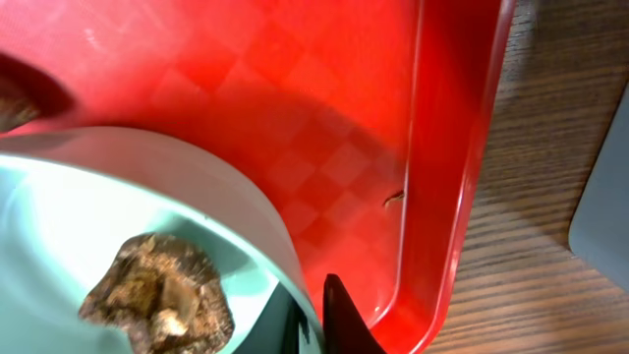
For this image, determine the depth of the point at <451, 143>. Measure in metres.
around 0.088 metres
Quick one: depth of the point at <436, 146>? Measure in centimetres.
around 9.2 centimetres
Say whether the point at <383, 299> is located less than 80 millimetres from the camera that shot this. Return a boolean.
false
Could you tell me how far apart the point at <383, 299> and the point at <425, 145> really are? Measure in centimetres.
around 7.4 centimetres
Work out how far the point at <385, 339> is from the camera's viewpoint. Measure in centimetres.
around 13.6 centimetres
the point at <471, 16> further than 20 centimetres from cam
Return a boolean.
false
